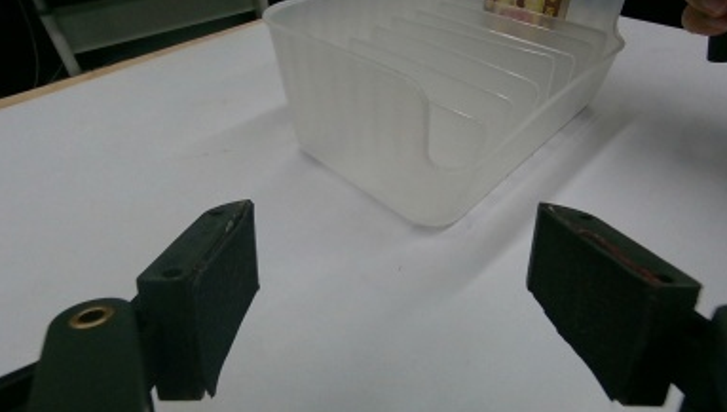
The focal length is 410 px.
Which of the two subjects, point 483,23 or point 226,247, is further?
point 483,23

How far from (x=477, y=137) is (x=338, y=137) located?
78mm

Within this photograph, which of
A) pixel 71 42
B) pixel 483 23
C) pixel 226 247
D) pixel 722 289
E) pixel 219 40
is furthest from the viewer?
pixel 71 42

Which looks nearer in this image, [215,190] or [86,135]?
[215,190]

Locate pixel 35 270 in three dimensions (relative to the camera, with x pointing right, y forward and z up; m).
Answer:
(-0.177, 0.216, -0.035)

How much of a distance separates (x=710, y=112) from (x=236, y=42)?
1.417 feet

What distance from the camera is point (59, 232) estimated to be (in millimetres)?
236

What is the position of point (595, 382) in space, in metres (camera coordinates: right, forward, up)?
(0.098, 0.176, -0.075)

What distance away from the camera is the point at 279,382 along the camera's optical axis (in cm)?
17.5

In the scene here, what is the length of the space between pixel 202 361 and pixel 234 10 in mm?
1957

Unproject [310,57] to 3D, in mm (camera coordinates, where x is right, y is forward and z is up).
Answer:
(-28, 213, 77)

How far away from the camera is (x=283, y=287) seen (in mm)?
210

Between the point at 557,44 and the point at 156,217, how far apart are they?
303 mm

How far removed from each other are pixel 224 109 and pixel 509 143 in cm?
22.4

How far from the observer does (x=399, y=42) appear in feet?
0.969

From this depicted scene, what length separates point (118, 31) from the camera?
1482 mm

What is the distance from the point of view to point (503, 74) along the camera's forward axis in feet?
0.840

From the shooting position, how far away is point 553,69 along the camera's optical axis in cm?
28.9

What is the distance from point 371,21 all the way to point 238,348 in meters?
0.229

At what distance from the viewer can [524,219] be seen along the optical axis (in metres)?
0.245

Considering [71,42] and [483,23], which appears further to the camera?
[71,42]

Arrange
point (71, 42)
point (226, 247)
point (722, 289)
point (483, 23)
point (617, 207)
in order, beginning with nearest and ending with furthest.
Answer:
point (226, 247)
point (722, 289)
point (617, 207)
point (483, 23)
point (71, 42)

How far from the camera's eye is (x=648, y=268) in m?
0.071
